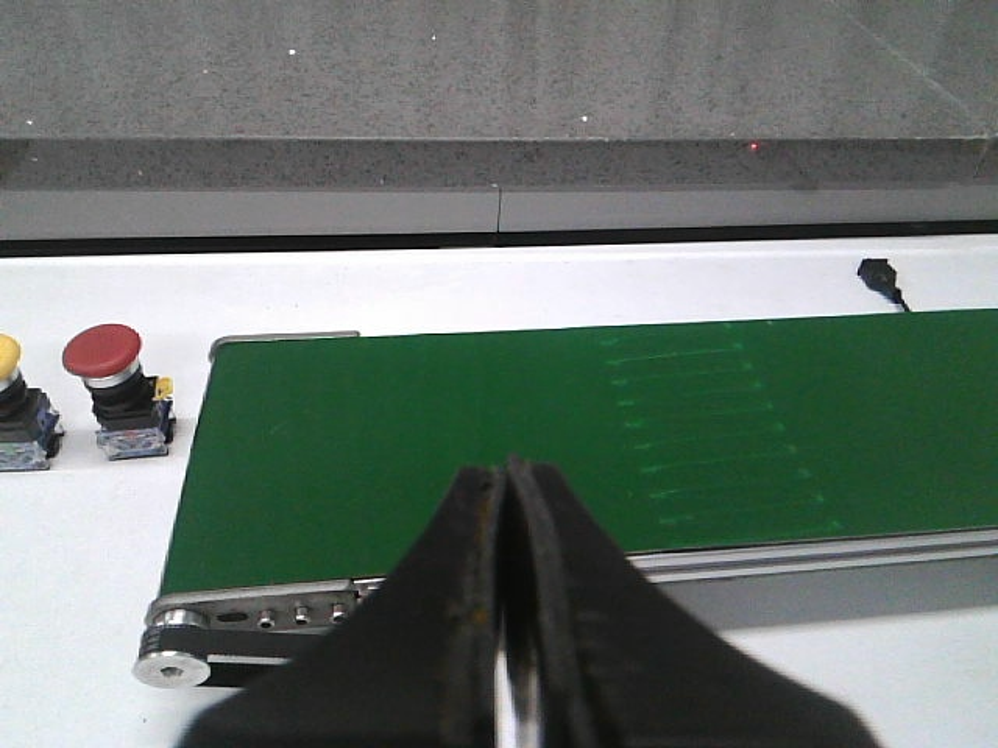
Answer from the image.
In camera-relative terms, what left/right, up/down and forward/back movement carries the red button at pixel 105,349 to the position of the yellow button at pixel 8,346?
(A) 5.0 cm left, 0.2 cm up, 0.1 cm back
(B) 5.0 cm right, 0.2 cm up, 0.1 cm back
(A)

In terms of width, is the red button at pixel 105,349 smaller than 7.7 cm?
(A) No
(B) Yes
(B)

